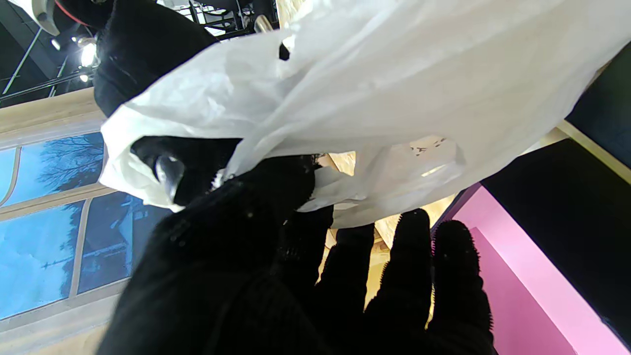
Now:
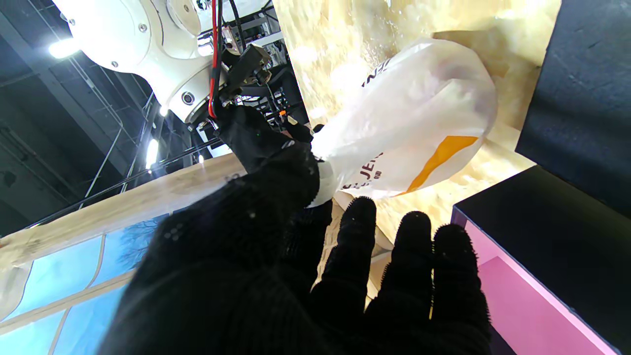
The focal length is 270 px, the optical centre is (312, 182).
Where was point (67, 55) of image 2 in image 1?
out of view
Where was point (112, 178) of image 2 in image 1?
[34, 79]
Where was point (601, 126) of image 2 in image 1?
out of view
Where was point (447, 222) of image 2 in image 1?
[426, 184]
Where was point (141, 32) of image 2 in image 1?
out of view
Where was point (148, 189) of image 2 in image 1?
[78, 98]
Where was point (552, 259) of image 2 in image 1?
[586, 255]
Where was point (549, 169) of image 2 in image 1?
[604, 145]
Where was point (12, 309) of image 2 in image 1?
out of view
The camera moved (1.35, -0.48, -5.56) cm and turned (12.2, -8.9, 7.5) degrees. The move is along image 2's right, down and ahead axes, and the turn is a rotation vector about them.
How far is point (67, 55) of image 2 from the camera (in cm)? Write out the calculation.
Match in image 1: out of view, so can't triangulate
Depth by eye ≈ 354.8 cm
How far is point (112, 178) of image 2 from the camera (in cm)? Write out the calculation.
Match in image 1: (34, 79)
Lens distortion: too large to triangulate
Depth by eye ≈ 397.2 cm
